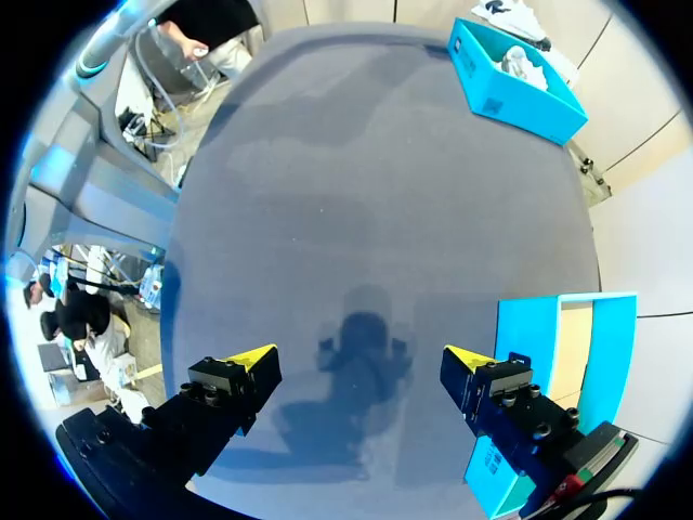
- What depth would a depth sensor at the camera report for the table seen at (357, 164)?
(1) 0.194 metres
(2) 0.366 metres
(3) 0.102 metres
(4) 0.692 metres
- 2
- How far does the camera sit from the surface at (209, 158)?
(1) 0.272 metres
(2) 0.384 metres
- 2
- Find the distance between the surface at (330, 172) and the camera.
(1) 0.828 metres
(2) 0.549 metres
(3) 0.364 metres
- 3
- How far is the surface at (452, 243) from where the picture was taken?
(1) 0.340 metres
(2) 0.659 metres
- 1
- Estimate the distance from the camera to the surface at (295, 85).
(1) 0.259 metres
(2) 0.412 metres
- 2
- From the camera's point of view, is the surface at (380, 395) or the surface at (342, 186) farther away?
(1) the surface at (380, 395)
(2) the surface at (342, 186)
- 2
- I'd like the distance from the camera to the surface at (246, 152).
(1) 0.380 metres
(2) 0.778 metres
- 1
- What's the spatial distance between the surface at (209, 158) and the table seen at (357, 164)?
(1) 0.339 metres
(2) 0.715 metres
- 1
